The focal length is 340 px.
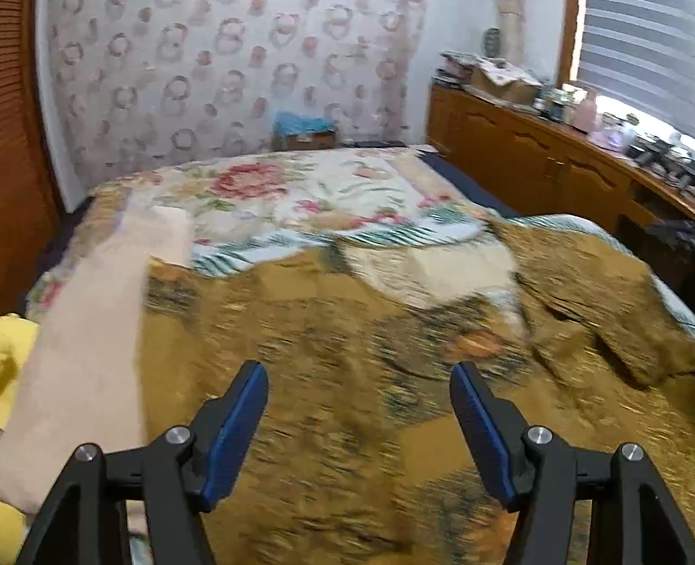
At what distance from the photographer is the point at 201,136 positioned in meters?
1.706

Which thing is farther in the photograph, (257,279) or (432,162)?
(432,162)

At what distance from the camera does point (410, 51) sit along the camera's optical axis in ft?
5.727

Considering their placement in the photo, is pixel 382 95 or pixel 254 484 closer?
pixel 254 484

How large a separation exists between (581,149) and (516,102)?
53.9 cm

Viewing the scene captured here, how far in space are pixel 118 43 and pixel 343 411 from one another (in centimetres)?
206.3

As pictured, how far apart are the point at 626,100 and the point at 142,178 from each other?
2238 millimetres

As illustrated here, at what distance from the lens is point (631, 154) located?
1.019 m

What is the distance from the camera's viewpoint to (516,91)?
1.417 metres

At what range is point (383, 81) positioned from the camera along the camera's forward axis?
6.007ft

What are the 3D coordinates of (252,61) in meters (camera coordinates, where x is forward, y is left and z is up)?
(1.555, 0.535, 1.210)

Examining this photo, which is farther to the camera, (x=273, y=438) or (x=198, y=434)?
(x=273, y=438)

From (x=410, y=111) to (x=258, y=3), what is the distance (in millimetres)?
1204

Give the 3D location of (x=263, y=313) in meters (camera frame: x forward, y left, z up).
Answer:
(0.258, 0.065, -0.024)

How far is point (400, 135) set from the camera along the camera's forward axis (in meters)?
2.109

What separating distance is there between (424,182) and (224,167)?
2.475 feet

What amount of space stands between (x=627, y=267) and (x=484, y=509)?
0.352 metres

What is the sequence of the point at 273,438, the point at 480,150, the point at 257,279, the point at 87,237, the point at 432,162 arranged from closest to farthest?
the point at 273,438, the point at 257,279, the point at 87,237, the point at 432,162, the point at 480,150

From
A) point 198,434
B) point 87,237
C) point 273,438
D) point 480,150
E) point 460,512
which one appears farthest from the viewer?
point 480,150

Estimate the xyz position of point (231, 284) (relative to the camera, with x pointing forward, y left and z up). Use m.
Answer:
(0.279, 0.098, -0.002)

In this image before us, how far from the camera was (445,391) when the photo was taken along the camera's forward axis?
8.24 inches

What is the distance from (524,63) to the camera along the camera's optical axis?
62.22 inches

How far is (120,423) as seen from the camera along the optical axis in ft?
0.517
